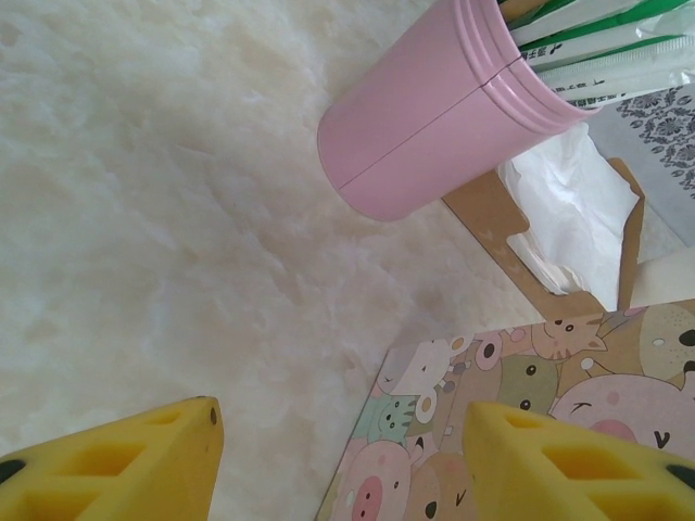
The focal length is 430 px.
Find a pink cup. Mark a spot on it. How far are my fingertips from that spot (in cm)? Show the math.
Where the fingertips would meet: pixel (343, 420), depth ≈ 9.4 cm
Pink cup: pixel (452, 102), depth ≈ 22.2 cm
Forward = object depth − fingertip depth = 22.2 − 9.4 = 12.8 cm
Right of the fingertips ≈ 5.8 cm
Down from the fingertips ≈ -11.9 cm
Straight-line distance = √(forward² + right² + down²) = √(12.8² + 5.8² + (-11.9)²) = 18.4 cm
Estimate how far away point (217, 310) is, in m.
0.245
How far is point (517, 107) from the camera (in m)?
0.208
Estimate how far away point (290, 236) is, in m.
0.285
